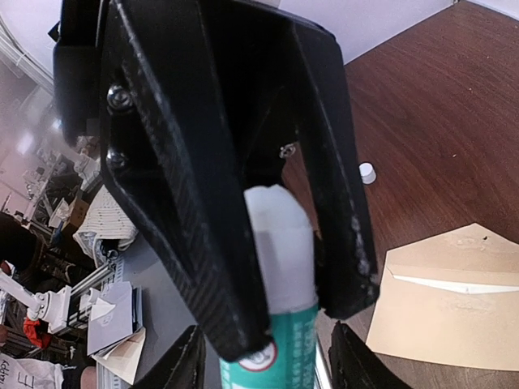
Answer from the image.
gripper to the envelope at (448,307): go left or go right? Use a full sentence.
To grasp the envelope at (448,307), the jaws have to slide right.
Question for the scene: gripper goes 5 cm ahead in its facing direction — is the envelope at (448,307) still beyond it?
yes
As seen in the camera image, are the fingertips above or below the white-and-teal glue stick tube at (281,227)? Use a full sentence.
The fingertips appear below the white-and-teal glue stick tube at (281,227) in the camera image.
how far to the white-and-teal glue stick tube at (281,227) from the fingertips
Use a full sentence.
The separation between the fingertips and the white-and-teal glue stick tube at (281,227) measures 2.6 in.
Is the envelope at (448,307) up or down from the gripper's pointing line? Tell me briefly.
Shift down.
